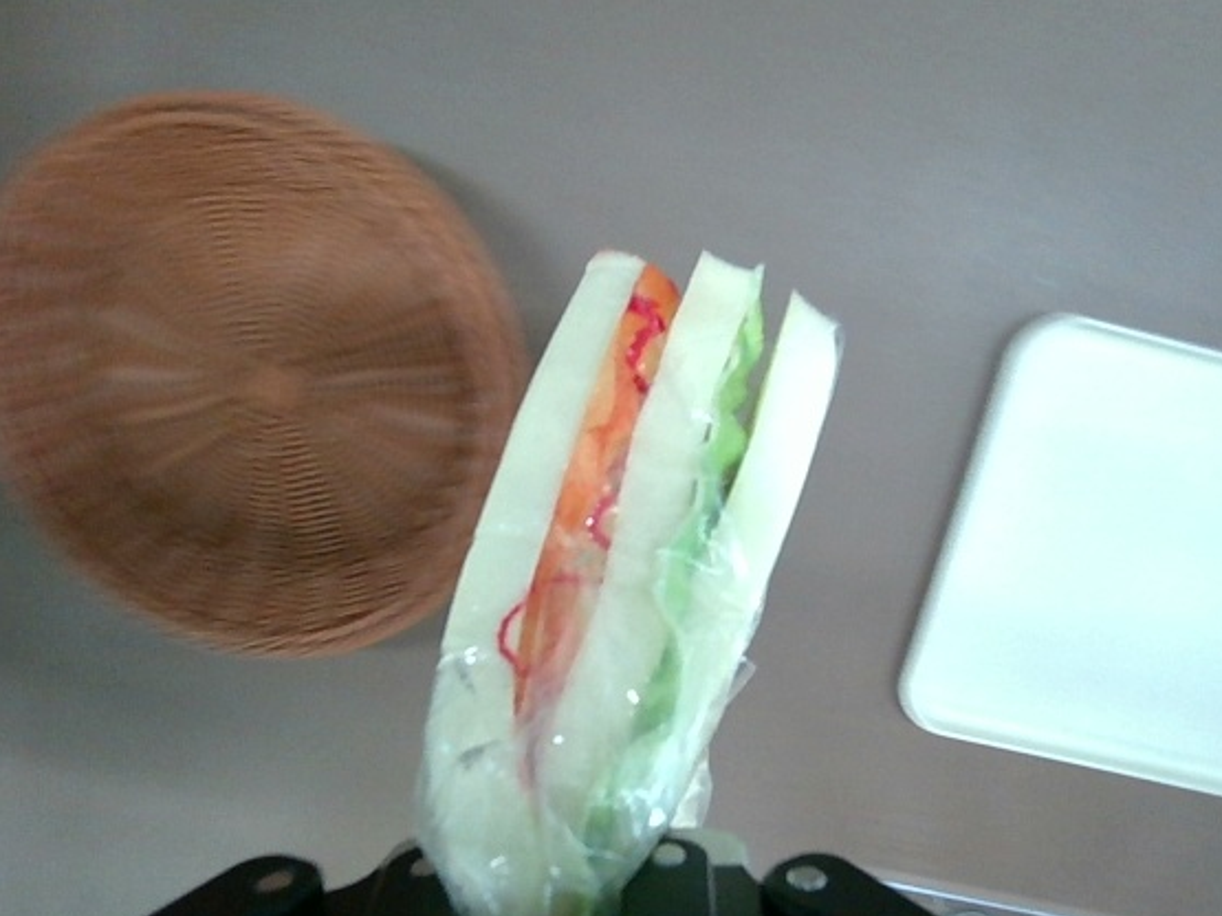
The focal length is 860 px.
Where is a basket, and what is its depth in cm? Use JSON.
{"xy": [265, 355], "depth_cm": 47.5}
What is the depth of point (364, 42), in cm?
44.1
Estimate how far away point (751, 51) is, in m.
0.438
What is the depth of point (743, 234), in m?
0.462
